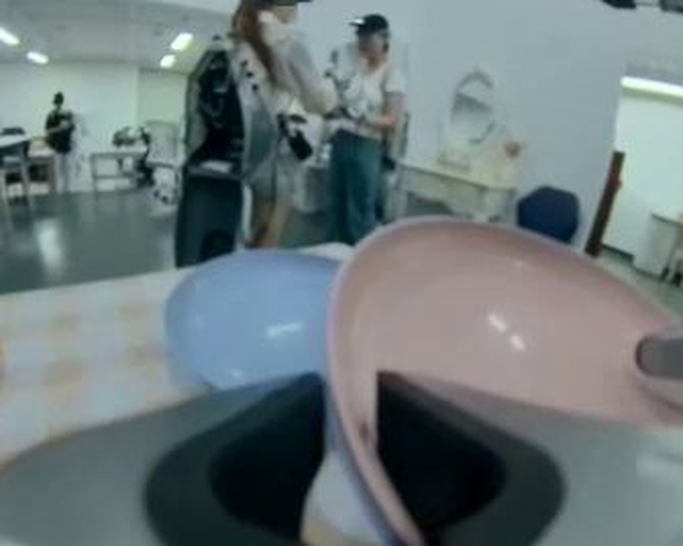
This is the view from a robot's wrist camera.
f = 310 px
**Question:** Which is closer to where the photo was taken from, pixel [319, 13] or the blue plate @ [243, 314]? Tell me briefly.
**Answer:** That's the blue plate @ [243, 314].

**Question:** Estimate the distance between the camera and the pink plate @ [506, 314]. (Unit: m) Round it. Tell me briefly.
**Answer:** It's 0.2 m away.

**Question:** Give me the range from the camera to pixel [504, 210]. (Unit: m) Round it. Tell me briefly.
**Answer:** Estimated at 2.0 m.

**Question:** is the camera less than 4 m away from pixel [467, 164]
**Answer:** Yes

